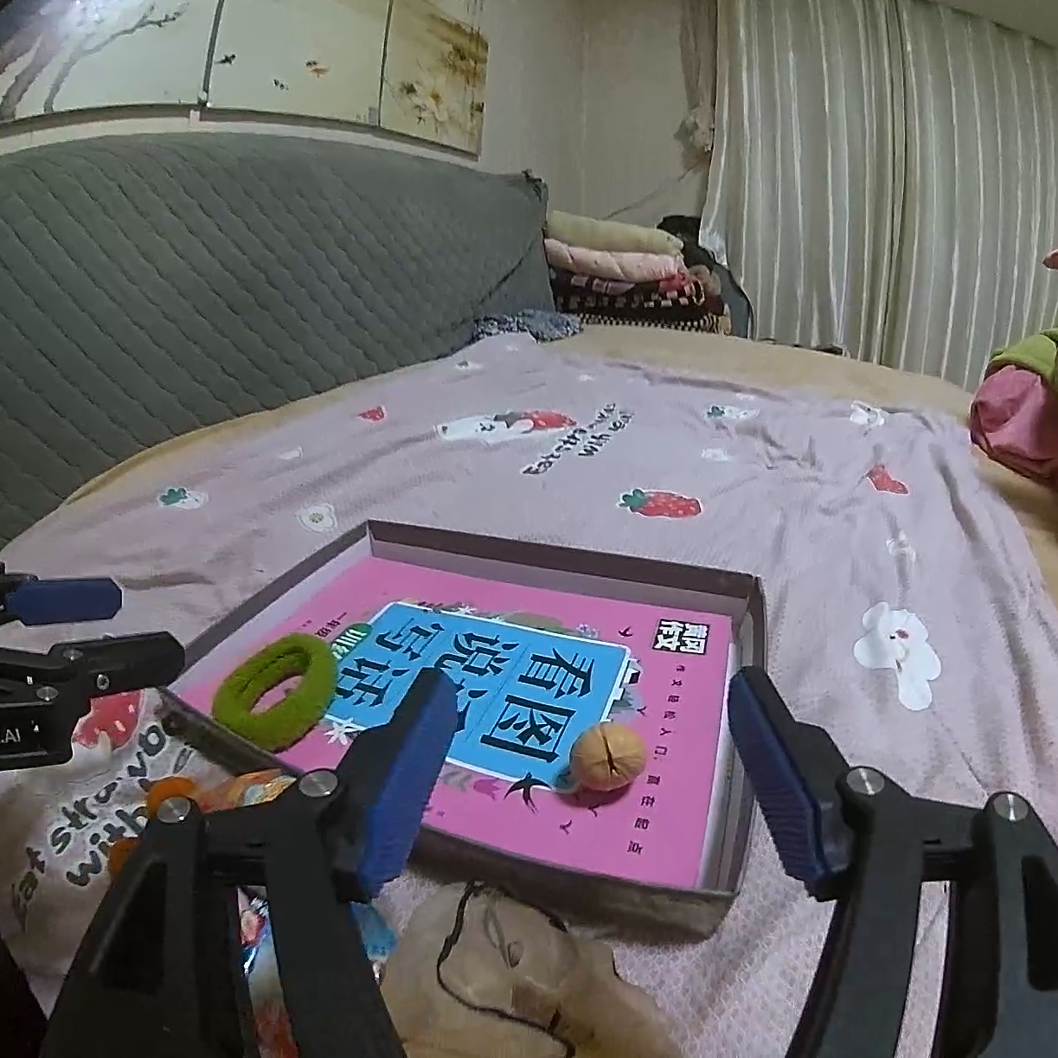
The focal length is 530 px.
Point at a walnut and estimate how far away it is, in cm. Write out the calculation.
Location: (606, 758)
Edges: (572, 748), (644, 766)
Apparent size = sqrt((644 - 572)**2 + (766 - 748)**2) = 74 px
True size ~ 3.0 cm
Distance from the camera = focal length * true size / apparent size = 530 * 3.0 / 74 = 21.5 cm
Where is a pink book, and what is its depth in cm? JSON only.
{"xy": [670, 695], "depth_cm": 27.4}
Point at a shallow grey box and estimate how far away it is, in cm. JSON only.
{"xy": [743, 618], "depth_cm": 32.9}
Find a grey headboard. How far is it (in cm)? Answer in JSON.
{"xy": [169, 298], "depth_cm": 57.6}
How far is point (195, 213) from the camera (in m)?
0.572
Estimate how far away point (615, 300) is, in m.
1.848
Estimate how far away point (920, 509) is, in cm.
49.3
